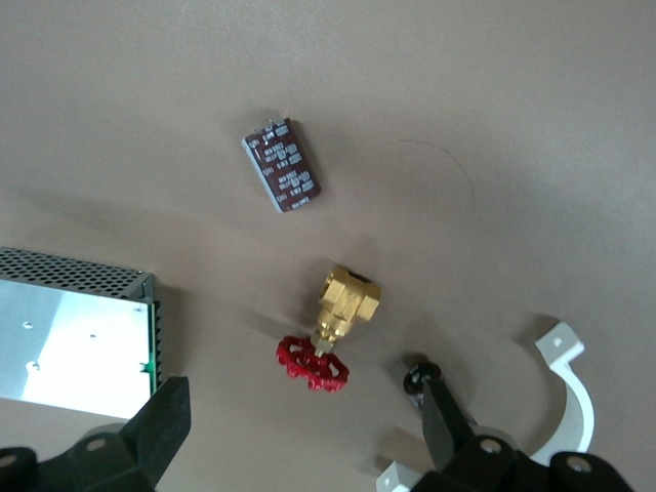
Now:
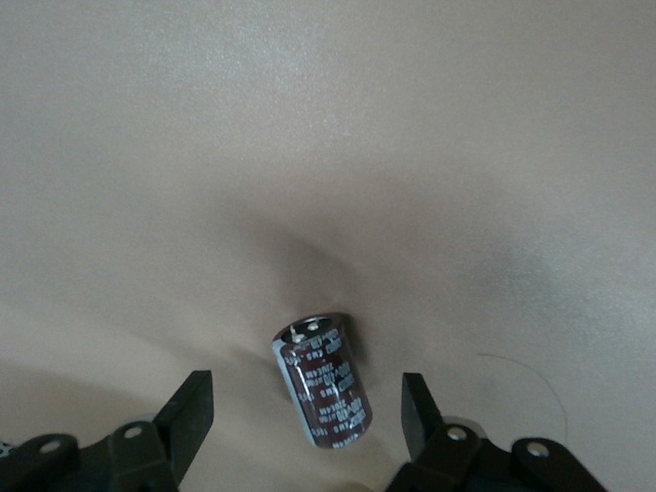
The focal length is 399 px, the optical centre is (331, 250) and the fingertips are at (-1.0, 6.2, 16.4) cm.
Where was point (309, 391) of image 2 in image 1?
[269, 165]
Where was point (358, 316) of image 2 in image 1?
[305, 121]
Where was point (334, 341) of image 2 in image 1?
[282, 127]
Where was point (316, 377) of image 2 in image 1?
[272, 154]
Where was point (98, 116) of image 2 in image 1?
out of view
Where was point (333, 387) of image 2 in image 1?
[285, 161]
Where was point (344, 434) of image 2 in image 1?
[299, 196]
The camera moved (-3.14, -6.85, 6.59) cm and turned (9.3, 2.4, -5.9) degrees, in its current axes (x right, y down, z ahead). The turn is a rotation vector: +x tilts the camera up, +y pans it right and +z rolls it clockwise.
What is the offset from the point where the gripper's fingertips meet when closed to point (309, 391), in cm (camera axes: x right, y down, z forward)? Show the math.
In image 1: (269, 165)
Lens distortion: small
Corrected for the turn = (269, 165) rotated by (-9.3, -2.4, 5.9) degrees = (259, 224)
Parallax in y = 224 - 391 = -167 px
Pixels from centre = 224 - 250 = -26 px
Depth = (focal length * move down - pixels from centre * move ahead) / parallax = (399 * (-6.85) - (-26) * 6.59) / (-167) = (-2733.15 - (-171.34)) / (-167) = -2561.81 / (-167) = 15.3 cm
Right of the camera = (x - centre x) * depth / focal length = (309 - 331) * 15.3 / 399 = -0.8 cm
Down from the camera = (y - centre y) * depth / focal length = (391 - 250) * 15.3 / 399 = 5.4 cm
From the fingertips = (right, down, depth) - fingertips = (-0.8, 5.4, 15.3) - (-1.0, 6.2, 16.4) = (0.2, -0.8, -1.1) cm
If I closed now, would that point be between the fingertips? yes
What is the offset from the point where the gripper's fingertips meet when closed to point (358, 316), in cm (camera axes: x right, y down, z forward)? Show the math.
In image 1: (305, 121)
Lens distortion: small
Corrected for the turn = (305, 121) rotated by (-9.3, -2.4, 5.9) degrees = (299, 186)
Parallax in y = 186 - 316 = -130 px
Pixels from centre = 186 - 250 = -64 px
Depth = (focal length * move down - pixels from centre * move ahead) / parallax = (399 * (-6.85) - (-64) * 6.59) / (-130) = (-2733.15 - (-421.76)) / (-130) = -2311.39 / (-130) = 17.8 cm
Right of the camera = (x - centre x) * depth / focal length = (358 - 331) * 17.8 / 399 = 1.2 cm
Down from the camera = (y - centre y) * depth / focal length = (316 - 250) * 17.8 / 399 = 2.9 cm
From the fingertips = (right, down, depth) - fingertips = (1.2, 2.9, 17.8) - (-1.0, 6.2, 16.4) = (2.2, -3.3, 1.4) cm
If I closed now, would that point be between the fingertips? no
